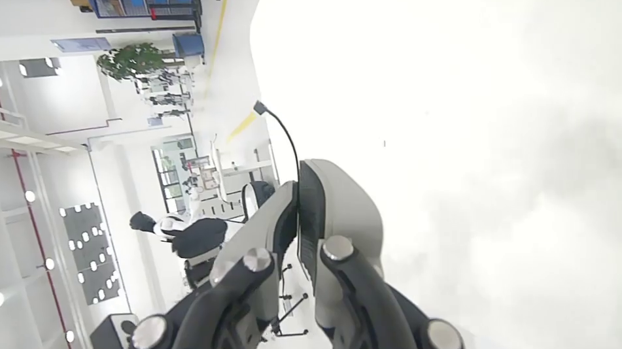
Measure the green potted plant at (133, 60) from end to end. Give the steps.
Real size ~ 115.3 cm
Opposite edges: (100, 69), (162, 53)
Size in the image = sqrt((162 - 100)**2 + (69 - 53)**2) = 64 px
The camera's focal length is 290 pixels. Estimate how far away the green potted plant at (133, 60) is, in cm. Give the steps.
Distance from the camera = focal length * real size / size in the image = 290 * 115.3 / 64 = 522.5 cm
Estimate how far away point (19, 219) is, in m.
5.841
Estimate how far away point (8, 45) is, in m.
4.471
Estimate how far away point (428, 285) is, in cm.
33.7
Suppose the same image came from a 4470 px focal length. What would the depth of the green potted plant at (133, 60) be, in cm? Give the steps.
Distance from the camera = focal length * real size / size in the image = 4470 * 115.3 / 64 = 8053.0 cm
